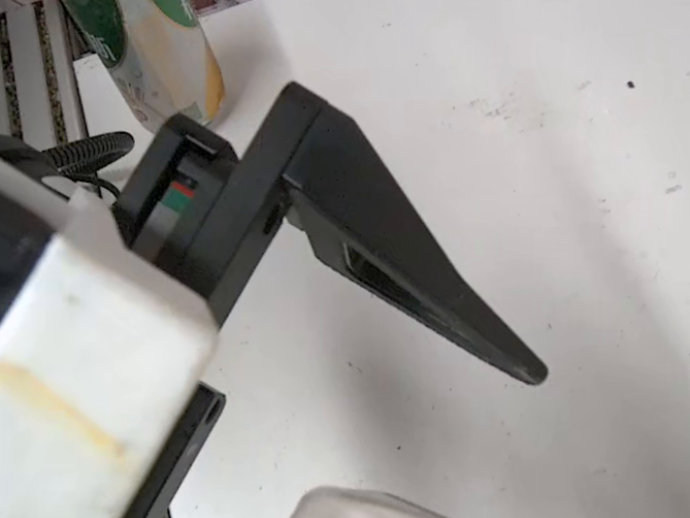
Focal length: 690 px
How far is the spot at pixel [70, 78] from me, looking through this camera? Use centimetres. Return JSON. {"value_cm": 56.3}
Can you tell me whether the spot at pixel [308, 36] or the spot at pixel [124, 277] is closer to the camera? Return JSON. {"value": "spot at pixel [124, 277]"}
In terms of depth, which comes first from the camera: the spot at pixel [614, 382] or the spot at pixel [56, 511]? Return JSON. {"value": "spot at pixel [56, 511]"}
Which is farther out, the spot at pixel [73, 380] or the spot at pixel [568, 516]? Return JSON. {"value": "spot at pixel [568, 516]"}
